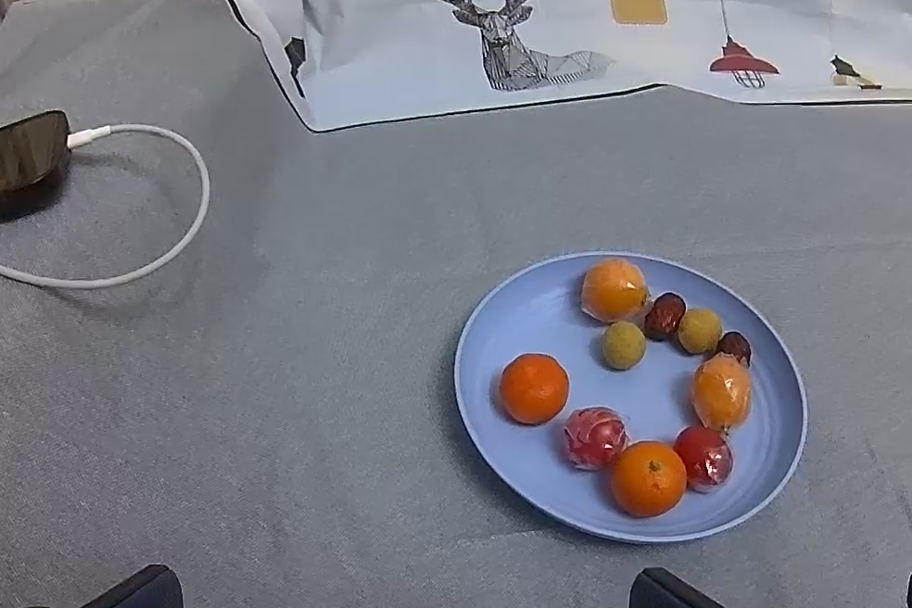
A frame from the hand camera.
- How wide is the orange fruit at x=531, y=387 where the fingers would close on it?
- about 0.037 meters
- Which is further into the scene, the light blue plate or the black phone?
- the light blue plate
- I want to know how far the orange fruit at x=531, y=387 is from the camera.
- about 0.354 meters
